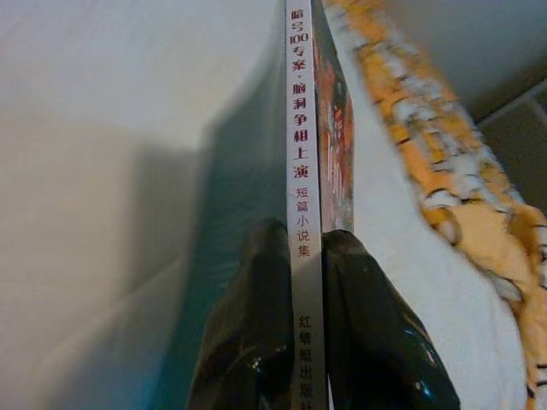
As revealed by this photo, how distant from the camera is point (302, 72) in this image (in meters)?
0.101

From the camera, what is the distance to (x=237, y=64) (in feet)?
1.193

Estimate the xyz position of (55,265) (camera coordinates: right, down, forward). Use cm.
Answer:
(-10.1, 2.7, 15.8)

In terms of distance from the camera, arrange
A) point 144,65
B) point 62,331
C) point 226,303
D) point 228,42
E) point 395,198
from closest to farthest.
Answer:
point 226,303, point 62,331, point 144,65, point 228,42, point 395,198

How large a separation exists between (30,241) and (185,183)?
9.8 cm

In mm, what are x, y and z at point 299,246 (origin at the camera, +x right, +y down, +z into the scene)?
(5, 10, 81)

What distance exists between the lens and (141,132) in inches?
9.03

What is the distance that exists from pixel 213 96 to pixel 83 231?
17.7 cm

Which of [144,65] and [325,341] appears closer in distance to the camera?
[325,341]

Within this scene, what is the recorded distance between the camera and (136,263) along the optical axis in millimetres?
184

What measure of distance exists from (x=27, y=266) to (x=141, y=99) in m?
0.140

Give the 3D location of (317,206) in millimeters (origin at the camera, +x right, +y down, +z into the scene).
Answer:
(10, 0, 85)

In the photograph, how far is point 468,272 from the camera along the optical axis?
0.496 meters

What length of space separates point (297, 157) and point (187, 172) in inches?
6.45

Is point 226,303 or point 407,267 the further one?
point 407,267

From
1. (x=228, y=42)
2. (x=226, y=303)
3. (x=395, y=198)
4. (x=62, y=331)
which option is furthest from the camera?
(x=395, y=198)

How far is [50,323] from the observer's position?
0.147 metres

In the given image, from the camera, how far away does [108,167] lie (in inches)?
7.86

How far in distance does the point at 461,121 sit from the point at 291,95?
103.8cm

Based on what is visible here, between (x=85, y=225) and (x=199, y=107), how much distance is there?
14.6 cm

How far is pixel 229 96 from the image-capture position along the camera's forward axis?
323 millimetres

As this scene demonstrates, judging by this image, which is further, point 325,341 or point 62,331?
point 62,331

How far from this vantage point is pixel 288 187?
3.42 inches
